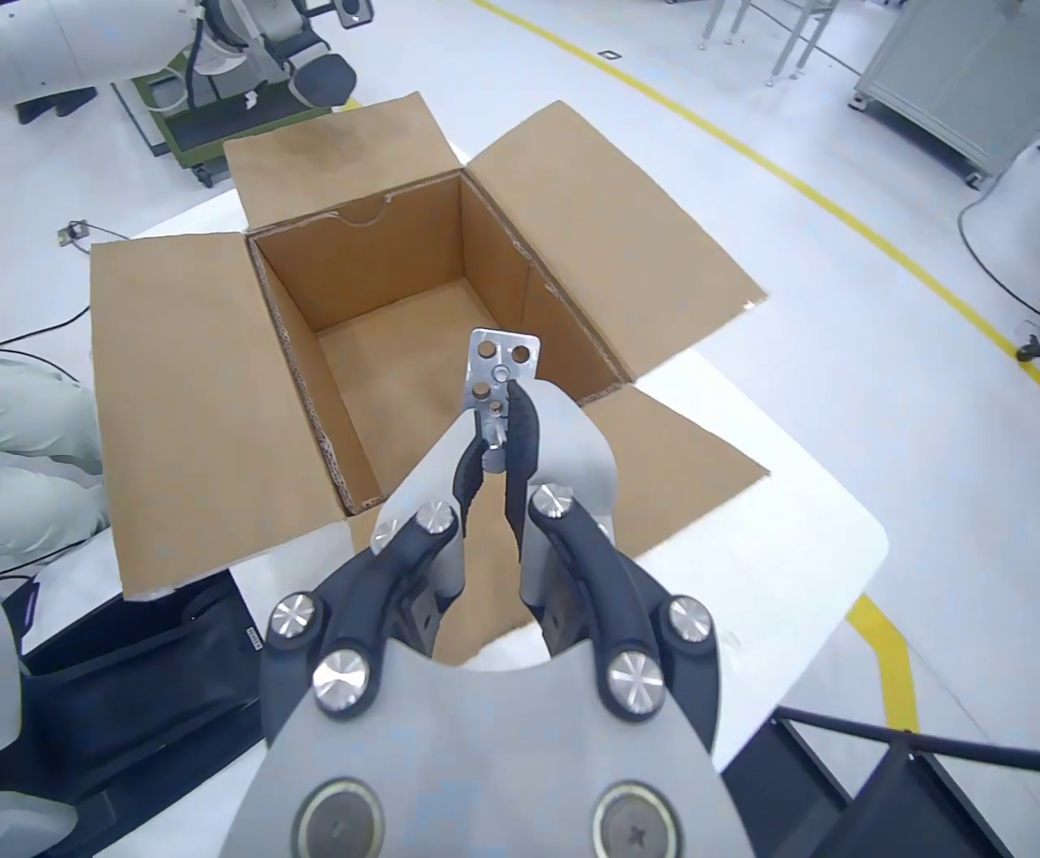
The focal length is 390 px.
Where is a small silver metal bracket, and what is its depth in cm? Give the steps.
Pixel: (500, 356)
Edges: (485, 471), (507, 332)
Apparent size = sqrt((507 - 485)^2 + (471 - 332)^2) = 141 px
Real size: about 5.0 cm
Depth = focal length * real size / apparent size = 390 * 5.0 / 141 = 13.8 cm
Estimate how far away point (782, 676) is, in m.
0.357
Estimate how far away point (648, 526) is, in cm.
21.0
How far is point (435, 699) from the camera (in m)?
0.057
